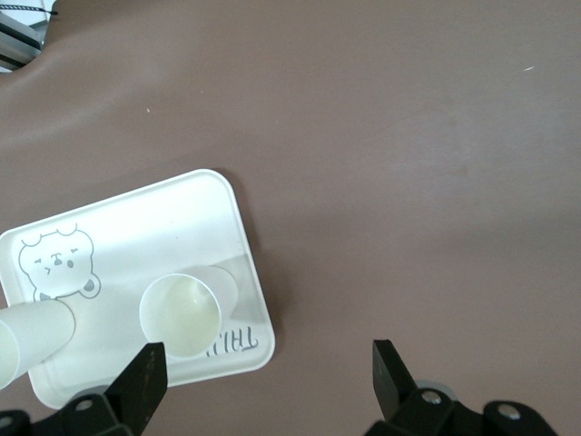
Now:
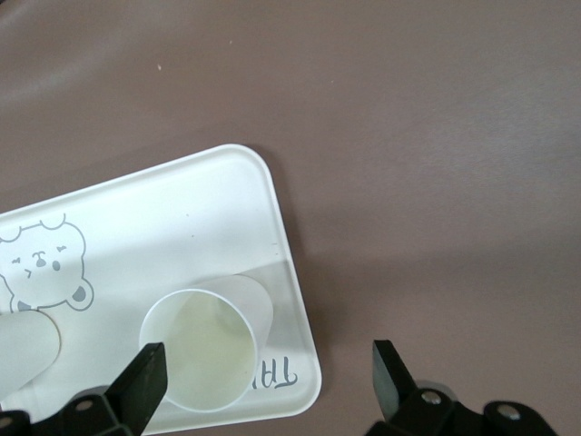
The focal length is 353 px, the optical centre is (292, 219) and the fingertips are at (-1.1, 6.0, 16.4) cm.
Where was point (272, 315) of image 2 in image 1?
[236, 295]
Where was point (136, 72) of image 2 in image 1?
[130, 114]
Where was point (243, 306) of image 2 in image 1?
[215, 289]
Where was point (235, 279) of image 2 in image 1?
[209, 269]
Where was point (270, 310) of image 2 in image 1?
[236, 291]
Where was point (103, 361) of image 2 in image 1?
[110, 336]
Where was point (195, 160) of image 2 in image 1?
[176, 181]
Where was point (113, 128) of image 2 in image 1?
[114, 157]
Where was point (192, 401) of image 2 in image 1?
[177, 352]
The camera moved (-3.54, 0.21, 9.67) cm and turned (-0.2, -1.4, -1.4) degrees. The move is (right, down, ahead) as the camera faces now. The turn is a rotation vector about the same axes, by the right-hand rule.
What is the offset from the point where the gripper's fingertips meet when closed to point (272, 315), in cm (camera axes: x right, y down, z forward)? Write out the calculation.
Same point in image 1: (236, 295)
Lens distortion: small
Corrected for the turn = (236, 295) rotated by (0.2, 1.4, 1.4) degrees = (243, 292)
Parallax in x = 243 - 272 = -29 px
Pixels from centre = 243 - 292 = -49 px
Depth = (focal length * move right - pixels from centre * move ahead) / parallax = (353 * (-3.54) - (-49) * 9.67) / (-29) = (-1249.62 - (-473.83)) / (-29) = -775.79 / (-29) = 26.8 cm
Right of the camera = (x - centre x) * depth / focal length = (272 - 292) * 26.8 / 353 = -1.5 cm
Down from the camera = (y - centre y) * depth / focal length = (315 - 219) * 26.8 / 353 = 7.3 cm
From the fingertips = (right, down, depth) - fingertips = (-1.5, 7.3, 26.8) - (-1.1, 6.0, 16.4) = (-0.4, 1.3, 10.4) cm
Between the fingers? no
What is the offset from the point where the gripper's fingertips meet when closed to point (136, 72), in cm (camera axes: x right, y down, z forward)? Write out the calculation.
Same point in image 1: (130, 114)
Lens distortion: small
Corrected for the turn = (130, 114) rotated by (0.2, 1.4, 1.4) degrees = (143, 110)
Parallax in y = 110 - 72 = 38 px
Pixels from centre = 110 - 219 = -109 px
Depth = (focal length * move down - pixels from centre * move ahead) / parallax = (353 * 0.21 - (-109) * 9.67) / 38 = (74.13 - (-1054.03)) / 38 = 1128.16 / 38 = 29.7 cm
Right of the camera ~ -13.3 cm
Down from the camera ~ -12.6 cm
From the fingertips = (right, down, depth) - fingertips = (-13.3, -12.6, 29.7) - (-1.1, 6.0, 16.4) = (-12.2, -18.6, 13.3) cm
Between the fingers? no
